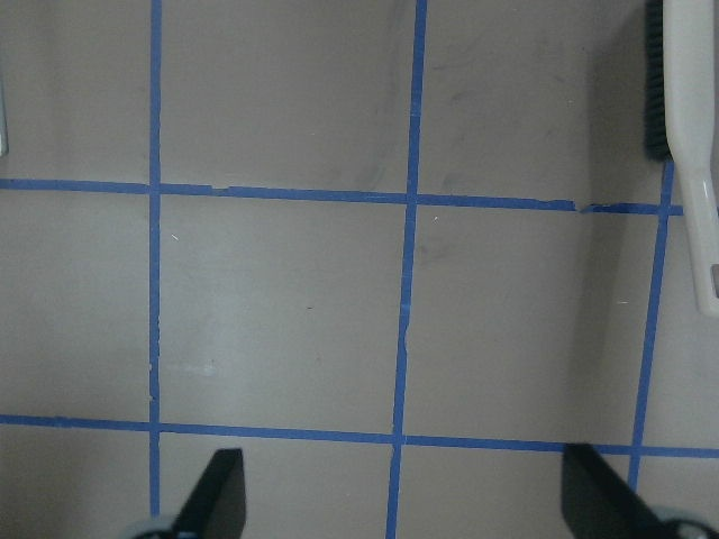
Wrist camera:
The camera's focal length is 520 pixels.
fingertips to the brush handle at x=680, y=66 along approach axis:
28 cm
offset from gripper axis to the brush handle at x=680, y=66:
right: 25 cm / up: 20 cm
